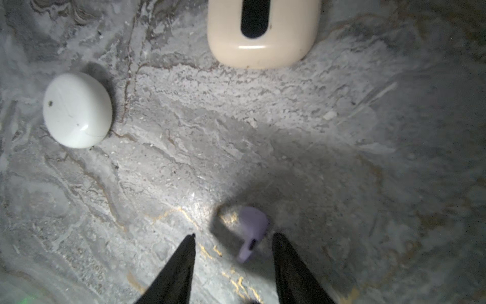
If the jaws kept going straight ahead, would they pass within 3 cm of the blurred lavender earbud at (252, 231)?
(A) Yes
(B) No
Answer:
A
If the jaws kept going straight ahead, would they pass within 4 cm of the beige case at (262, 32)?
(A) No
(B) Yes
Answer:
A
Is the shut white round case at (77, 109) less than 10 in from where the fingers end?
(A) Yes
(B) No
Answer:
A
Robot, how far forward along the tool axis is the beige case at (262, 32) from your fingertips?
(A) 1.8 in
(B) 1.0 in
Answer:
B
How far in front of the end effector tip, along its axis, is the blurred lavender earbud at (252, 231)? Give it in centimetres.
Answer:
0.7 cm.
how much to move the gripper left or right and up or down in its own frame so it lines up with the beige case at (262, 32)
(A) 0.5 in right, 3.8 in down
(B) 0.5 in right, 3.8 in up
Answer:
B
